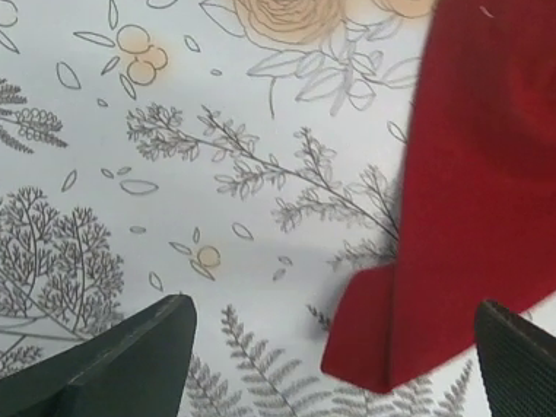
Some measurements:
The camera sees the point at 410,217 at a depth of 19 cm.
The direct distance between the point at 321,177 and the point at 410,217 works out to 3 cm.
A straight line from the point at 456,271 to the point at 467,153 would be 4 cm long.
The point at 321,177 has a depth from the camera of 19 cm.
